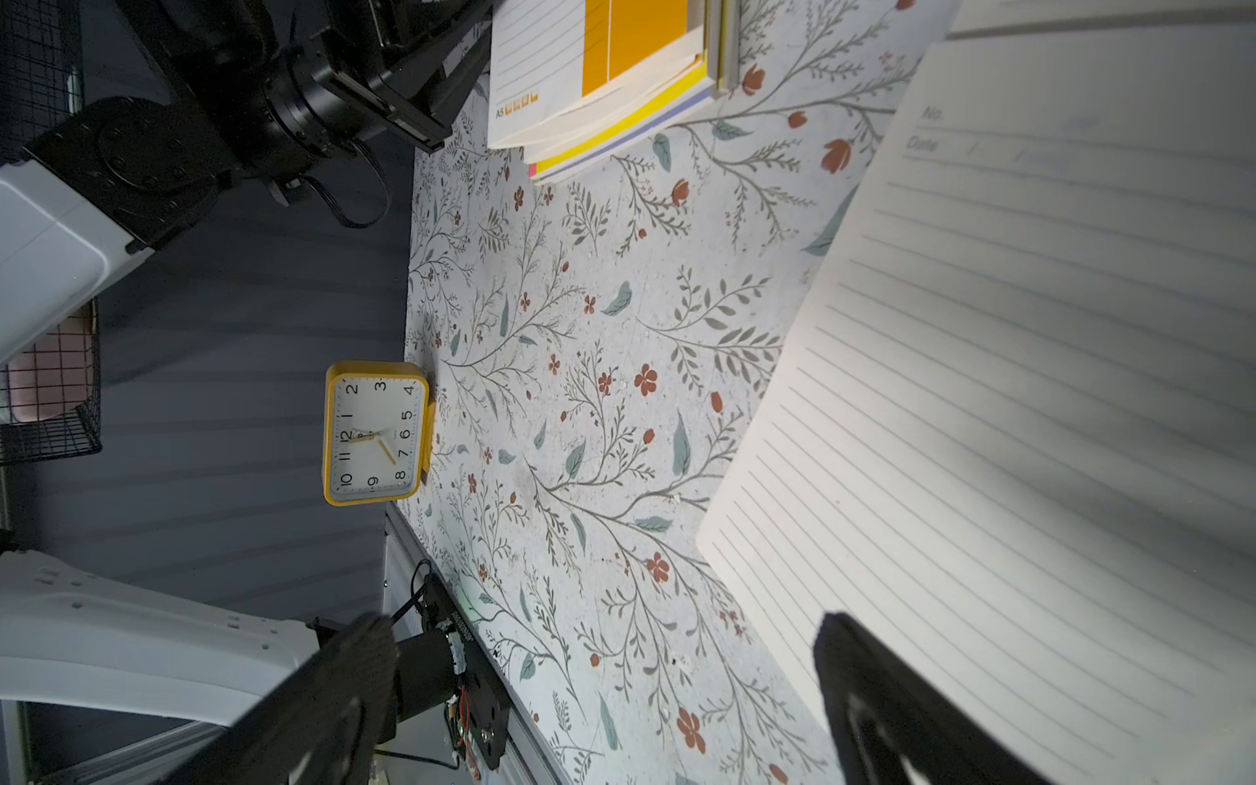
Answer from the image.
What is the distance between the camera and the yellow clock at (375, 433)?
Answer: 48.6 cm.
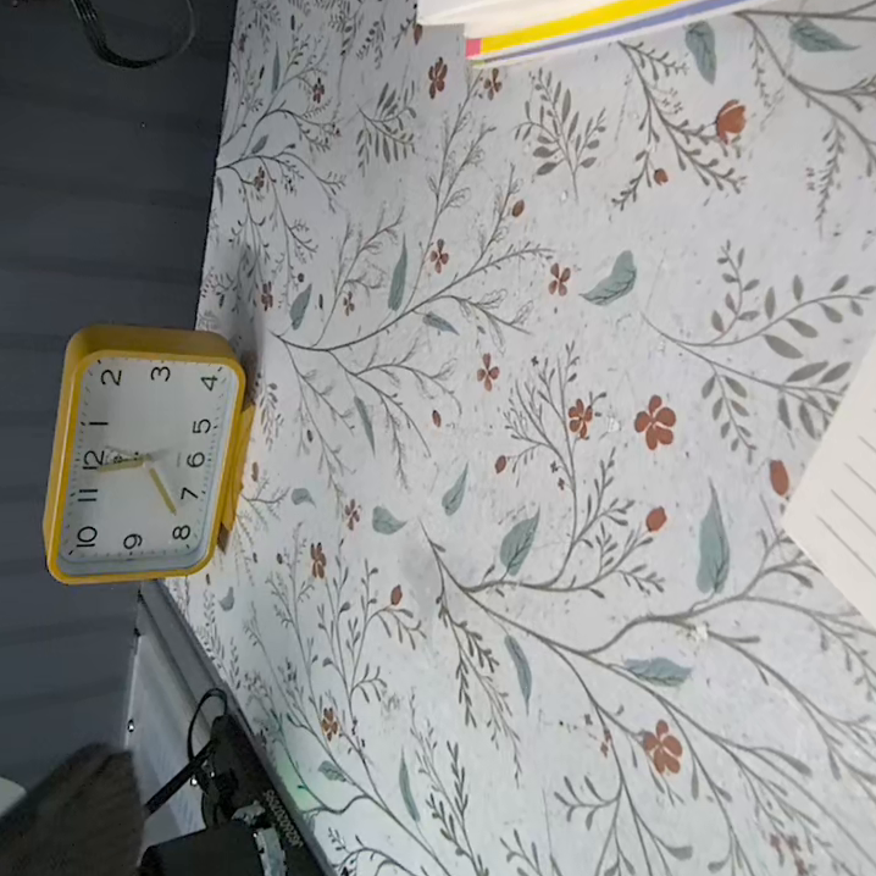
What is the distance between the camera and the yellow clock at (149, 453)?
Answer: 51.0 cm.
